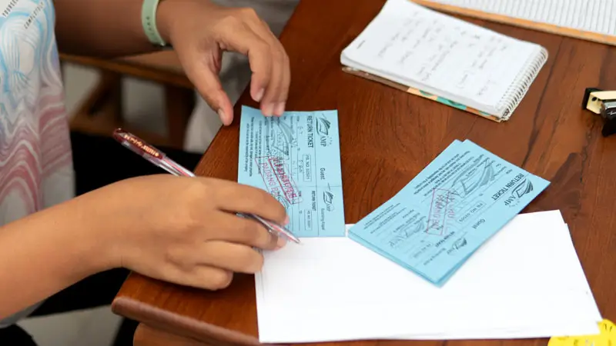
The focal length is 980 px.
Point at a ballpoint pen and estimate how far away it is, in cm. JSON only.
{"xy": [184, 171], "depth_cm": 66.6}
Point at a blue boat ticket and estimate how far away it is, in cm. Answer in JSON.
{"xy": [447, 211], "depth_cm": 65.3}
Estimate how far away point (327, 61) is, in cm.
77.9
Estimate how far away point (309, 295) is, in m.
0.606
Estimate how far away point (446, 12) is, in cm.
83.6
